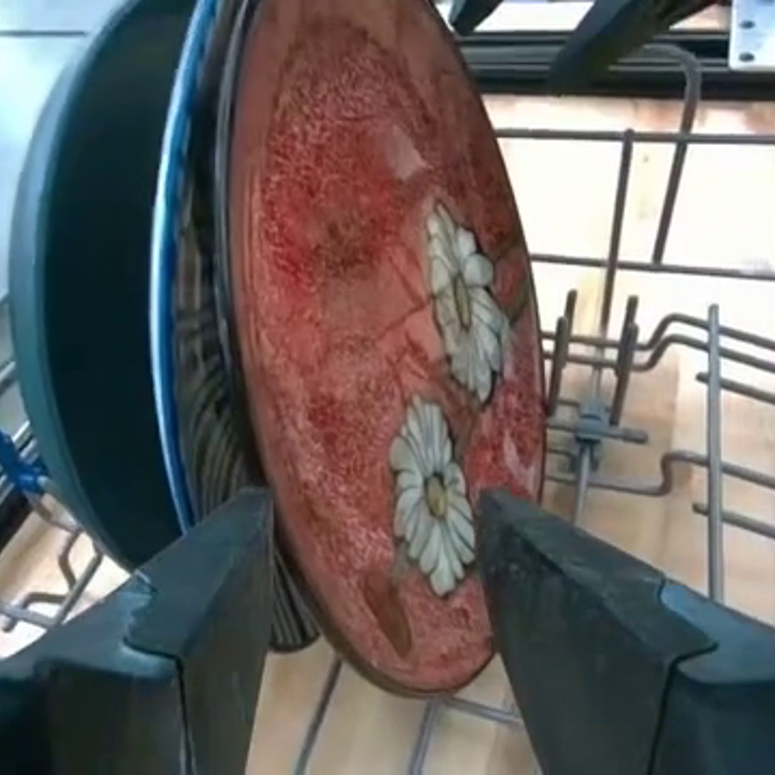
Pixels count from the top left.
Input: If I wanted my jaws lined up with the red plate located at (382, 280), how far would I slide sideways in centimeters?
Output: 0.9 centimetres to the right to line up with the red plate.
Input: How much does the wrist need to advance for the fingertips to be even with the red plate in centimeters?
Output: Close to 10.8 centimetres.
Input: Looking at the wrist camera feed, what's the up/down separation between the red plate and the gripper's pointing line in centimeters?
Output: Estimate: 1.7 centimetres up.
